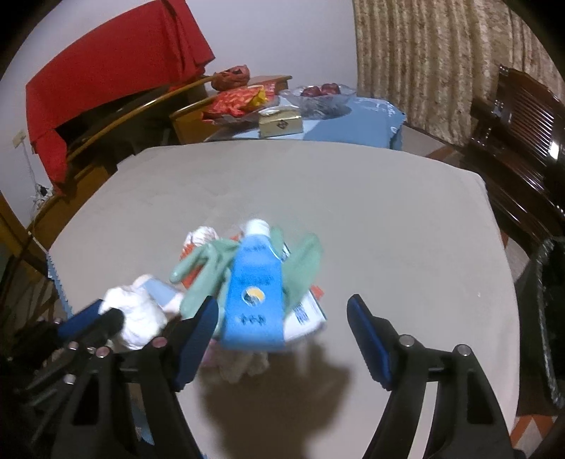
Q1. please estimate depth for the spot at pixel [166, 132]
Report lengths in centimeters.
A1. ~115cm

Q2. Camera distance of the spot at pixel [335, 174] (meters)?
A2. ~0.39m

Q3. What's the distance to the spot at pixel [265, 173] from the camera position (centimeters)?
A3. ~43cm

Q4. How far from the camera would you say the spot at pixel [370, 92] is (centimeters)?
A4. ~186cm

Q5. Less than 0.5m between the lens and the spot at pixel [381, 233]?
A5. yes

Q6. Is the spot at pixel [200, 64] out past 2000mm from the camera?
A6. no

